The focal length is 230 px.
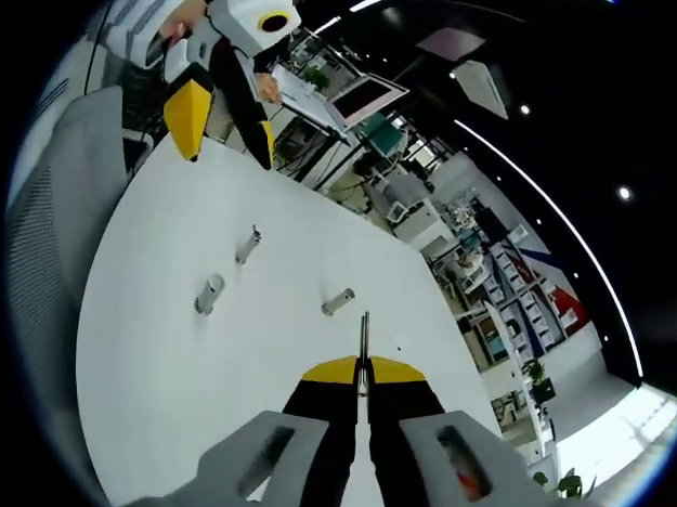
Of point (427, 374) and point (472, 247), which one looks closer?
point (427, 374)

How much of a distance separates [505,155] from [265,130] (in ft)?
15.850

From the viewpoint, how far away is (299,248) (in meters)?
0.463

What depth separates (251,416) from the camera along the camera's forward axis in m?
0.201

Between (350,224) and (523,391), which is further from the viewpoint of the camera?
(523,391)

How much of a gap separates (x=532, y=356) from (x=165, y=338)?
202.66 inches

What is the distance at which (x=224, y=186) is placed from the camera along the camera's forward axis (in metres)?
0.405

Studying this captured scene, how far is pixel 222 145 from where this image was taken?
18.76 inches

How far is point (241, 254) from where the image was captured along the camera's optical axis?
32.6 centimetres

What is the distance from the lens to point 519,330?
11.091 feet

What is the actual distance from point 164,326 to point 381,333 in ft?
1.385

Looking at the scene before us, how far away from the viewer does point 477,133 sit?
148.53 inches

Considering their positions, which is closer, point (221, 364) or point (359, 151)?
point (221, 364)

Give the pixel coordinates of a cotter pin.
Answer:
(364, 338)

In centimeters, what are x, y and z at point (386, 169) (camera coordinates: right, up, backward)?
(87.1, 156.6, -401.1)

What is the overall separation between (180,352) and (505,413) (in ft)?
14.774

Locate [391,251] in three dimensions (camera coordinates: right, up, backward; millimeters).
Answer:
(199, 6, -844)

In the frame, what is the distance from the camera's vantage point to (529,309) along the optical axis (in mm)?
3349
